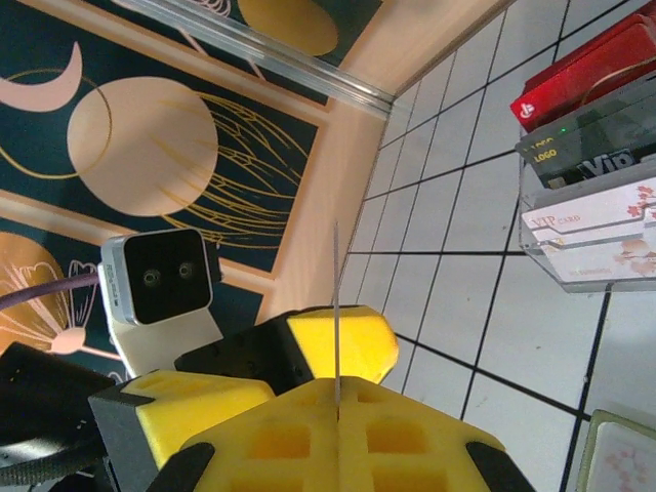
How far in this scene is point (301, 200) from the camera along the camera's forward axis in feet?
2.620

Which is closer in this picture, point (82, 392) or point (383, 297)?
point (82, 392)

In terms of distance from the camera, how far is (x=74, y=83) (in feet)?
2.274

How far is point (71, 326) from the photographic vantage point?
676 millimetres

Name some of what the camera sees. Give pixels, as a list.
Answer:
- card [336,297]

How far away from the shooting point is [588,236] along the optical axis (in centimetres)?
22.3

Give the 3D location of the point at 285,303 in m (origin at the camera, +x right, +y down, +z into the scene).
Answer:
(-0.082, 0.104, 0.788)

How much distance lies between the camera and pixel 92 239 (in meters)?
0.698

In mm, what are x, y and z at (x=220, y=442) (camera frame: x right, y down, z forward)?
(-17, 30, 63)

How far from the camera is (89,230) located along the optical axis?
2.288 feet

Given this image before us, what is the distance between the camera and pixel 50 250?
2.228ft

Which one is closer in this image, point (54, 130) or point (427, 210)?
point (427, 210)

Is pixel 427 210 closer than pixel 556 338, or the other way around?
pixel 556 338

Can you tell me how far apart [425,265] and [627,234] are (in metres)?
0.263

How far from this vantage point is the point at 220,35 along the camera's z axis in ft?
2.422

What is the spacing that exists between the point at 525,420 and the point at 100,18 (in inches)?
33.87

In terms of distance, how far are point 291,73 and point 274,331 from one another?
2.250 feet

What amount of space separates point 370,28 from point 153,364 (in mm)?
624
